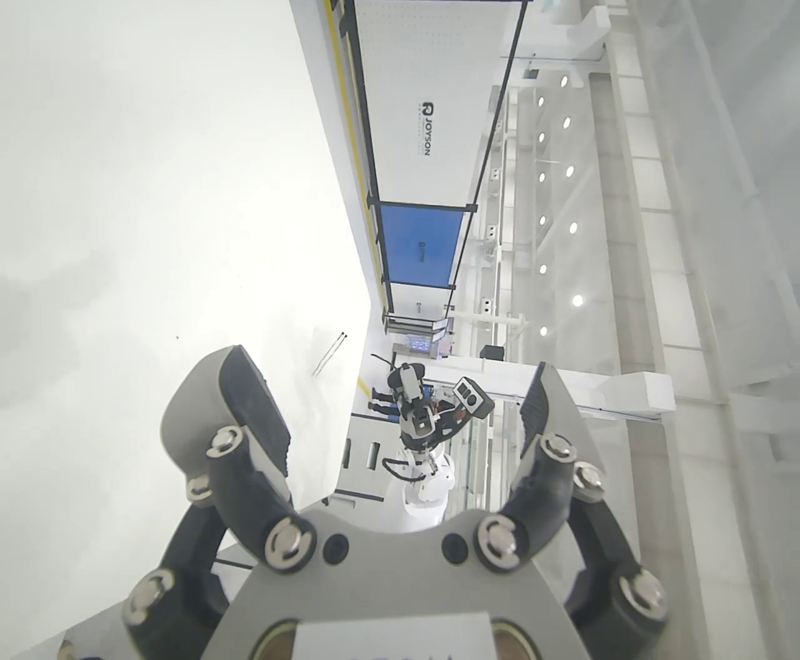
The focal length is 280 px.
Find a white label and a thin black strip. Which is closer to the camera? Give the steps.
White label: at (454, 635), depth ~ 4.5 cm
Thin black strip: at (476, 191), depth ~ 233.8 cm
Compare the depths: 4.5 < 233.8
Closer to the camera: white label
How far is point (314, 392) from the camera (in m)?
0.56
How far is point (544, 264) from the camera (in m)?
4.79
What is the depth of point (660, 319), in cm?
294.0
